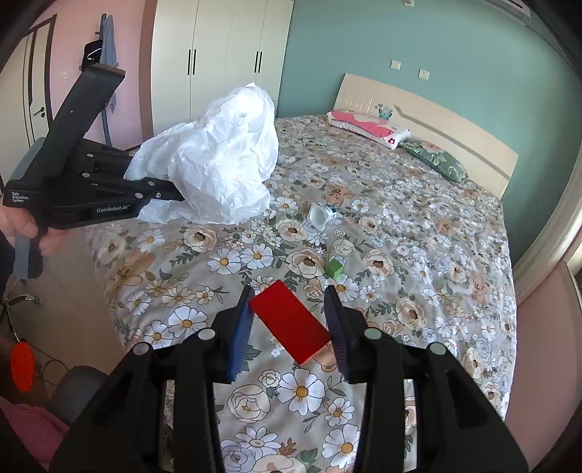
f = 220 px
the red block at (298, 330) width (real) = 1.9cm
